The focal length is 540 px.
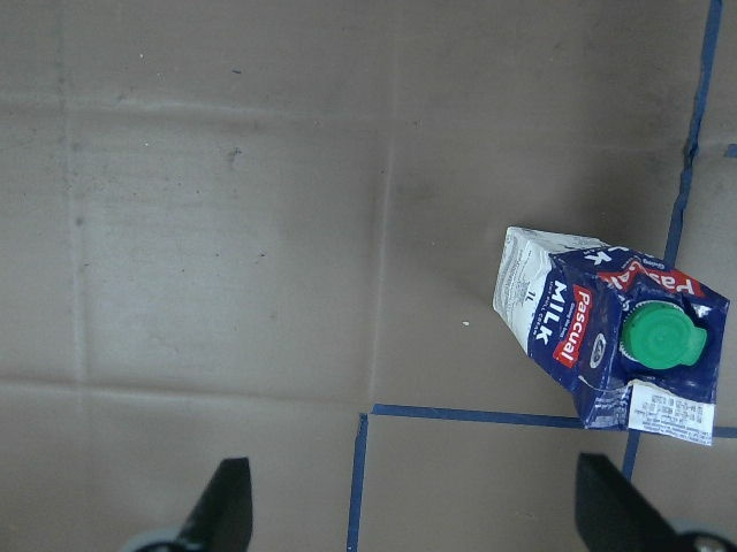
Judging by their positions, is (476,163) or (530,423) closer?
(476,163)

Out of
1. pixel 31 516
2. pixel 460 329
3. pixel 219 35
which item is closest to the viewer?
pixel 219 35

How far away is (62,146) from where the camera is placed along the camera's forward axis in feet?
1.36

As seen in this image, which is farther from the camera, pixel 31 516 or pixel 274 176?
pixel 31 516

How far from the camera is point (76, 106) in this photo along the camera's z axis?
406 millimetres

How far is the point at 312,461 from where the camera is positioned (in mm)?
472

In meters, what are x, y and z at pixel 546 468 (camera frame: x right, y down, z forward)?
(0.155, 0.168, 0.471)

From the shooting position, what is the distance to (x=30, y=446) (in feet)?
1.55

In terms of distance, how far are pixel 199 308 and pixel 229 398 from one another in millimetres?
83

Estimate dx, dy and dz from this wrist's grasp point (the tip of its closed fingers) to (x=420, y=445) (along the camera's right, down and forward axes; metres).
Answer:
(0.032, 0.089, 0.307)

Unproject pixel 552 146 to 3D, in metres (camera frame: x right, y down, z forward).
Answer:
(0.140, -0.101, 0.410)

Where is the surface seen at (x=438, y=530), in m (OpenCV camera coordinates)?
(0.062, 0.230, 0.486)

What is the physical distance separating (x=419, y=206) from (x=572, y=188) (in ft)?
0.39

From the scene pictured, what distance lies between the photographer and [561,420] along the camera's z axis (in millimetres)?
459

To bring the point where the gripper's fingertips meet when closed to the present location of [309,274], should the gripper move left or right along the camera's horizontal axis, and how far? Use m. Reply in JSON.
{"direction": "left", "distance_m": 0.062}

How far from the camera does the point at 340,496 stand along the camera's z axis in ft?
1.57

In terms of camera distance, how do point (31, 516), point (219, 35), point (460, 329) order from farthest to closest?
point (31, 516), point (460, 329), point (219, 35)

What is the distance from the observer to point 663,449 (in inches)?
18.29

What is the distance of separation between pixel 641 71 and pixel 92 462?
557 millimetres

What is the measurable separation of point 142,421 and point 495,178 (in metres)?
0.36

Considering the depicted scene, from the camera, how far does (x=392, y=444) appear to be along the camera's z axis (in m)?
0.47

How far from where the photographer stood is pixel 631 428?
0.858 ft

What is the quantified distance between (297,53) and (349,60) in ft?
0.13

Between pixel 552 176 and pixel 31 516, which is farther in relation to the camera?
pixel 31 516

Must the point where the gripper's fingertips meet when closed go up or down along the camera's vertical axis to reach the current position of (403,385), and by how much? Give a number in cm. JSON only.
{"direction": "down", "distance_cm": 3.4}

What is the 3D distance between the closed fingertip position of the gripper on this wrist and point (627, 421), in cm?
15.4

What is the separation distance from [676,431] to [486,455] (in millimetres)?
235
